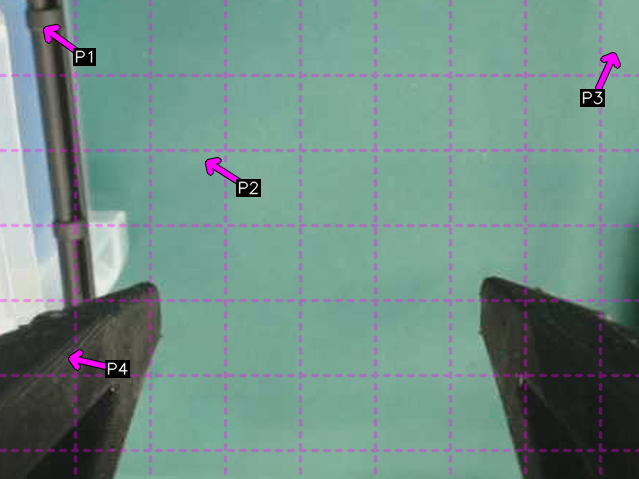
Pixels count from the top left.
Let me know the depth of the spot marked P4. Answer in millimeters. 111 millimeters
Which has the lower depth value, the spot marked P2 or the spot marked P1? the spot marked P1
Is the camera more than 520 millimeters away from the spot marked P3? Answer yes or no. no
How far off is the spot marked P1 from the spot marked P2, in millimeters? 126 millimeters
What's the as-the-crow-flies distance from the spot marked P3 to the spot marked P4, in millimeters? 290 millimeters
